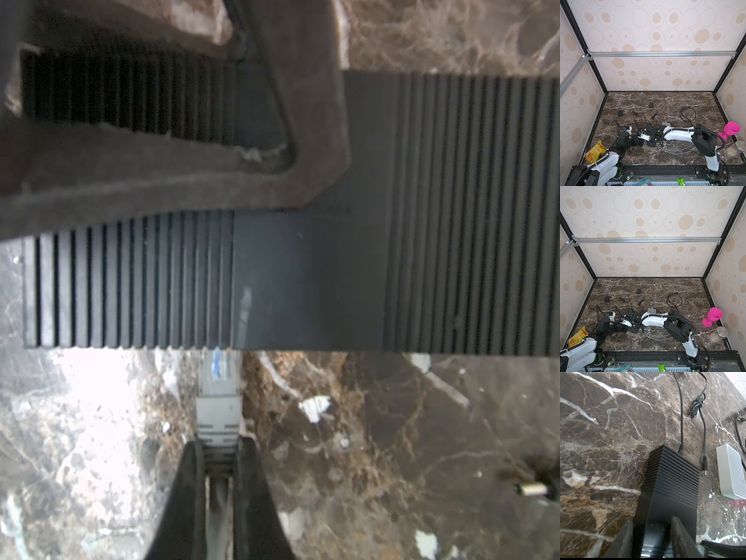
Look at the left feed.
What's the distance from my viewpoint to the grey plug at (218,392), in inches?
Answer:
3.4
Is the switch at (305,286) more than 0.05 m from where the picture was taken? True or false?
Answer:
true
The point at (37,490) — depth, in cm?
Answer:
9.3
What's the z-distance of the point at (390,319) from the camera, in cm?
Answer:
8.6
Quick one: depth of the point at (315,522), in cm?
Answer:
11.5
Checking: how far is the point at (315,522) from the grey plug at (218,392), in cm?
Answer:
6.4
